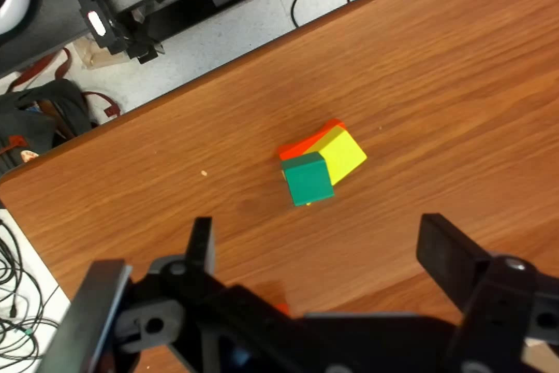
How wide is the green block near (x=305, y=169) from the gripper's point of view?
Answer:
2.8 cm
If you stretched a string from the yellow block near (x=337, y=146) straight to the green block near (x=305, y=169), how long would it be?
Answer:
4.3 cm
